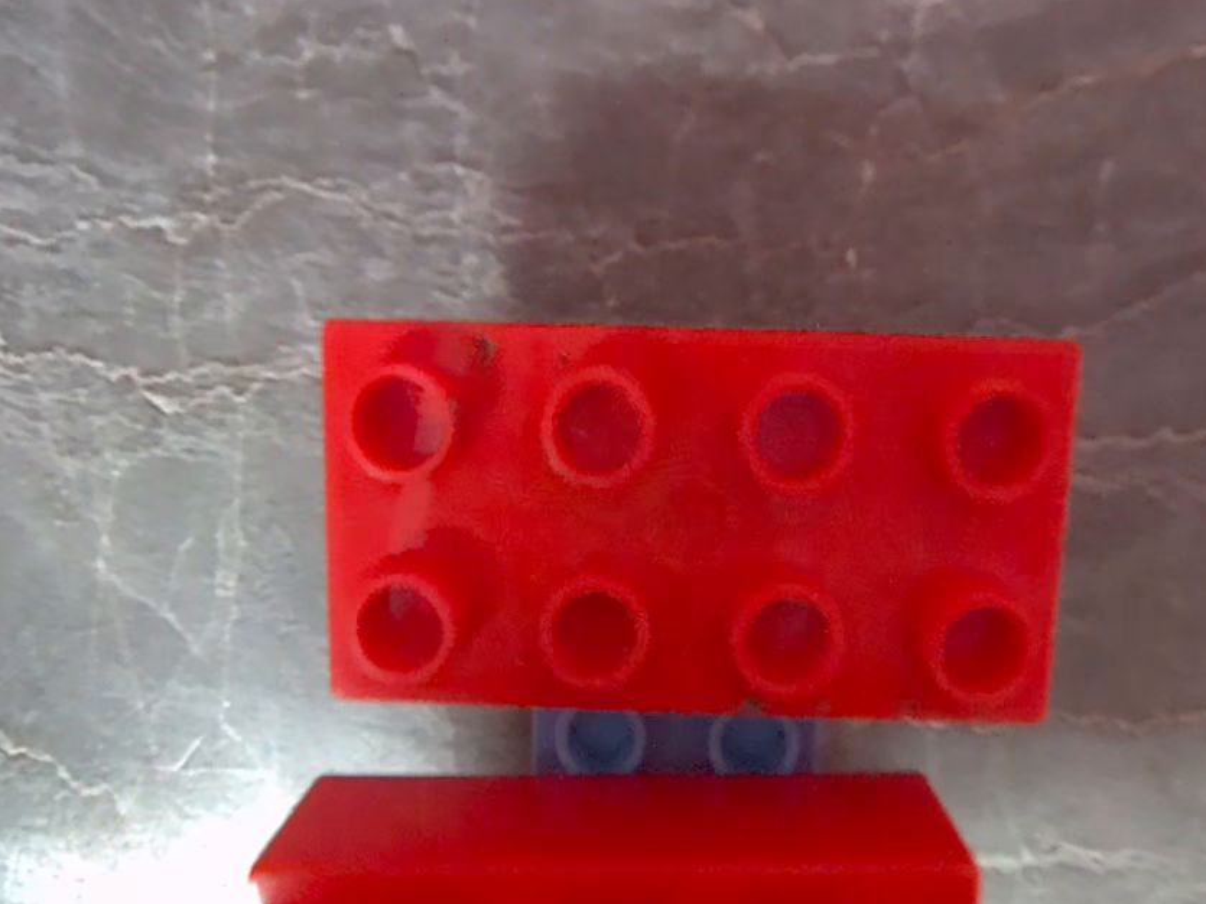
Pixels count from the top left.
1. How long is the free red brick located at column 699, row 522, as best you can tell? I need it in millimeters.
62
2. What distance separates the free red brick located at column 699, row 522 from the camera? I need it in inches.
3.2
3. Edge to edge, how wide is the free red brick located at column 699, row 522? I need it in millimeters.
30
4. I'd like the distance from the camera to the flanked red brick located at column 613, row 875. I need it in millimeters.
87
